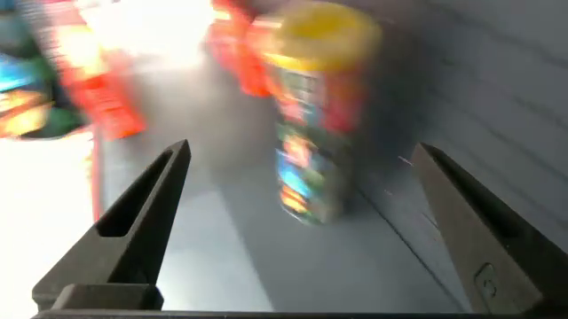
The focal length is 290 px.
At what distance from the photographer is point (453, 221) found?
9.4 centimetres

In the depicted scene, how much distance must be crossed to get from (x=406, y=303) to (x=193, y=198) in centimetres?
24.7

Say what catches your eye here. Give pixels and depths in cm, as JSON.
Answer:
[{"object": "standing can", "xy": [315, 115], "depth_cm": 21.1}]

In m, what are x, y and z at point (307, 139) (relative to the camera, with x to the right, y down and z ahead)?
(0.020, -0.016, 0.232)

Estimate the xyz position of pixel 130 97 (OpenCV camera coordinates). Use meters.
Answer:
(-0.245, -0.100, 0.462)

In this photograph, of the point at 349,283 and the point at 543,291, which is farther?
the point at 349,283

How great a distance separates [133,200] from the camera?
8.9 centimetres

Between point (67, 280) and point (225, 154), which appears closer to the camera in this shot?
point (67, 280)

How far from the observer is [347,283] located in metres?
0.279

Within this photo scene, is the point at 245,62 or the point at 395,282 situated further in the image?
the point at 245,62

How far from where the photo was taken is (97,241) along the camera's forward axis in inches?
2.88

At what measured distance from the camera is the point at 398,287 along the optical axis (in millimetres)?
277

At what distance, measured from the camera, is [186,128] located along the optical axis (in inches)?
16.03

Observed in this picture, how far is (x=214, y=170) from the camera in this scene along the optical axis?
14.20 inches

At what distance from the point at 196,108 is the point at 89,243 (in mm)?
384

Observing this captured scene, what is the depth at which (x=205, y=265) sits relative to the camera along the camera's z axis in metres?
0.288

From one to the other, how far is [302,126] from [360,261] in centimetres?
16.0

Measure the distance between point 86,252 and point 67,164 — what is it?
1.354 feet
